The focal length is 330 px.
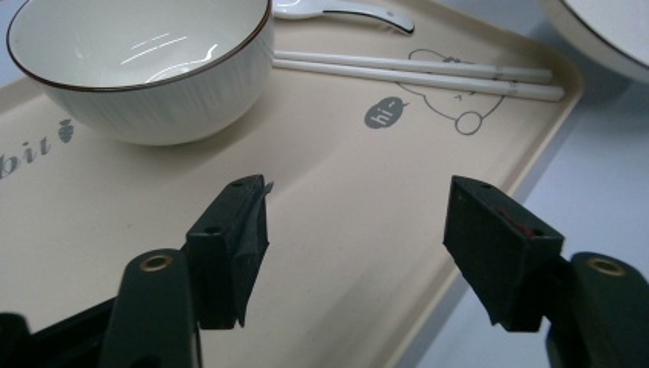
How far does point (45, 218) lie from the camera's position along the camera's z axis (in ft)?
0.543

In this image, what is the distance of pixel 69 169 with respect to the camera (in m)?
0.182

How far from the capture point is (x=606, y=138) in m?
0.195

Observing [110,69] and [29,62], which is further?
[110,69]

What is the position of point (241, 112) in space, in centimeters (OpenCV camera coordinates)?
(-4.1, -3.5, 16.5)

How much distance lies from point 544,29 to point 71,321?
1.078ft

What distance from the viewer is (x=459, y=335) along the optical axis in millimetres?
135

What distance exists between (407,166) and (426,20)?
0.144 meters

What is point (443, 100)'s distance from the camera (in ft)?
0.688

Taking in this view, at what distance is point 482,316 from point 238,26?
19.3 cm

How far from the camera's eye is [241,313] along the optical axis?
0.078 meters

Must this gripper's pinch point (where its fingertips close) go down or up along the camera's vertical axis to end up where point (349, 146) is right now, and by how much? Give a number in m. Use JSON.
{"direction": "up", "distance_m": 0.028}

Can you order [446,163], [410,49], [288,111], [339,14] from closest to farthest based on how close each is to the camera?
[446,163]
[288,111]
[410,49]
[339,14]

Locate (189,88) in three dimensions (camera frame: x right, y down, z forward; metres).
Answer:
(-0.053, -0.037, 0.129)

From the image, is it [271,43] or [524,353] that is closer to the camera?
[524,353]

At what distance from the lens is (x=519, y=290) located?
72 millimetres

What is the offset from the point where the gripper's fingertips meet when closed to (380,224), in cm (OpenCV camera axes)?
(1.7, 1.3, 5.0)

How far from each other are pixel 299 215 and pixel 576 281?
0.391 feet

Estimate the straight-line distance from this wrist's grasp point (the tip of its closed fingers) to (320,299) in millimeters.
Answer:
55

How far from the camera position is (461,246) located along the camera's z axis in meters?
0.094

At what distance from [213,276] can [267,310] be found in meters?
0.077

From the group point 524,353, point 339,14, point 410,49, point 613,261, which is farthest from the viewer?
point 339,14

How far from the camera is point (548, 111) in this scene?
0.670 ft

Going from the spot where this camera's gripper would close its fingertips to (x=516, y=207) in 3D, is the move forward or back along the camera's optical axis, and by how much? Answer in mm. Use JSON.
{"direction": "back", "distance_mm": 32}

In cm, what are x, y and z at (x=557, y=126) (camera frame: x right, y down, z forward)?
(13.2, -3.2, 18.5)

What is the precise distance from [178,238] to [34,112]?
0.458 ft
